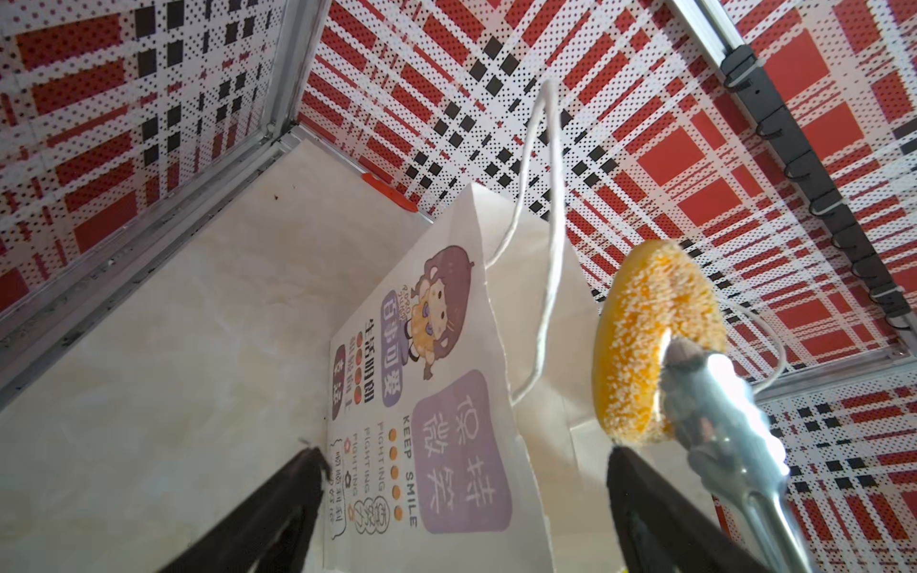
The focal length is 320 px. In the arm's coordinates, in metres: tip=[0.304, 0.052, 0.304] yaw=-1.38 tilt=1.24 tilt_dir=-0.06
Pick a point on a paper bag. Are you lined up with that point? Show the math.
Paper bag: at (434, 500)
Going straight down, the gripper lands at: (264, 538)
Error right in the image ≈ 0.053 m
Error up in the image ≈ 0.008 m
Image right, in the arm's axes = (cos(yaw), sin(yaw)) = (cos(-1.38), sin(-1.38)) = (0.190, -0.982)
Image up, in the arm's axes = (-sin(yaw), cos(yaw)) = (0.982, 0.190)
Move = error right * image right + error up * image up = 0.053 * (0.190, -0.982) + 0.008 * (0.982, 0.190) = (0.018, -0.051) m
New position = tip + move = (0.304, 0.052) + (0.018, -0.051) = (0.322, 0.001) m
Length of the move = sqrt(0.018^2 + (-0.051)^2) = 0.054 m
Lined up (within 0.02 m)? 0.054 >= 0.02, so no
